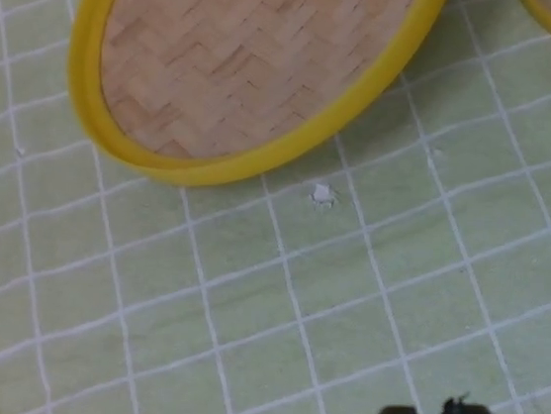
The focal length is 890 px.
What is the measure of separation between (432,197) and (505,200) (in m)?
0.040

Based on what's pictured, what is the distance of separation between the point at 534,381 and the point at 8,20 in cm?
41.6

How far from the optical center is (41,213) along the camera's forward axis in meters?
0.555

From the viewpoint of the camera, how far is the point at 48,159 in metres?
0.570

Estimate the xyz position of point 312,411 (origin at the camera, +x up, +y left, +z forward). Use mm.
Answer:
(-105, -18, 455)

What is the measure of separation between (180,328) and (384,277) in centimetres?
11.5

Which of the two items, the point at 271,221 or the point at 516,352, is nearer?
the point at 516,352

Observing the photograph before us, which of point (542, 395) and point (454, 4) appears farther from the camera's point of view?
point (454, 4)

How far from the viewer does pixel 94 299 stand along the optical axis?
1.707 feet

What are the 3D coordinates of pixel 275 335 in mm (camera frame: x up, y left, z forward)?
(-68, 0, 479)

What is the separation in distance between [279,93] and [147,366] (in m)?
0.163

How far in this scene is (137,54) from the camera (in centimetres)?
57.2

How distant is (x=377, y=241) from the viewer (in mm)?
482

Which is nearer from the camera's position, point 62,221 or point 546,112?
point 546,112

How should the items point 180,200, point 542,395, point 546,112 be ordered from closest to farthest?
point 542,395 < point 546,112 < point 180,200

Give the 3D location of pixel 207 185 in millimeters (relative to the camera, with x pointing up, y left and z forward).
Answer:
(11, 35, 477)

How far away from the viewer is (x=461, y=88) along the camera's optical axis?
0.503m

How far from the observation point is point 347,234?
0.489 metres

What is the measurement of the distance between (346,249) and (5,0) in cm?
30.5

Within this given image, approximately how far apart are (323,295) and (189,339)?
0.252 feet

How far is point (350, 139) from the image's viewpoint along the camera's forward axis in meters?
0.512

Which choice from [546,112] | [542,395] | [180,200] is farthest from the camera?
[180,200]

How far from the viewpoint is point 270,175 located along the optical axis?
1.702ft
